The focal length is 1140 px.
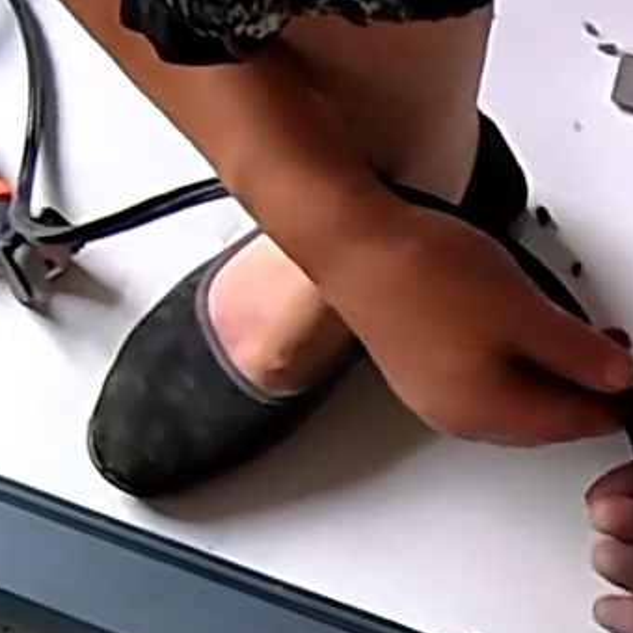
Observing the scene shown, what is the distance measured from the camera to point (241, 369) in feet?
1.718

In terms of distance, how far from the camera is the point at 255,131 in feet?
1.225

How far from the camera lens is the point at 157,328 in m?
0.552

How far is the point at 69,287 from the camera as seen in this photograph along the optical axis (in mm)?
586

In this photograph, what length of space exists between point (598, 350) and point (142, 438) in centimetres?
21.4

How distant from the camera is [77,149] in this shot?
64.7 cm

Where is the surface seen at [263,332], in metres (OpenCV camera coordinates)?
(-0.025, 0.007, 0.524)

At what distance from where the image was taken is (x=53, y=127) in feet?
2.122

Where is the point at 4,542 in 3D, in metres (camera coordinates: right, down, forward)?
(-0.153, 0.111, 0.556)

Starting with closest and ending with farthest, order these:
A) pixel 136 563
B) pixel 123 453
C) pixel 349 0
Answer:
pixel 349 0 < pixel 123 453 < pixel 136 563

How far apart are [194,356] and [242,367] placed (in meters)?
0.029

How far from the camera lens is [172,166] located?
0.668 metres

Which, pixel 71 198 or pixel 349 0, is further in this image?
pixel 71 198

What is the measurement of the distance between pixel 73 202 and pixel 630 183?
30.8 cm

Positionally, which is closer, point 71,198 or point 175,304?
point 175,304

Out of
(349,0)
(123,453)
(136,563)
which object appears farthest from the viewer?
(136,563)

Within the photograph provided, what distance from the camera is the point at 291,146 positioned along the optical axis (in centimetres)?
37.5

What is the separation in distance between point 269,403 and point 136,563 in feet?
0.419

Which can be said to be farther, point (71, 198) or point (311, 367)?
point (71, 198)

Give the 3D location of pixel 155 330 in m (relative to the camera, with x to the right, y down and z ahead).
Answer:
(-0.078, 0.007, 0.551)

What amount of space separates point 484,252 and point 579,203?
0.241 metres

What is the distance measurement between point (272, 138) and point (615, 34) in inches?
15.00

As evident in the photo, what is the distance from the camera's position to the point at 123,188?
2.122 feet
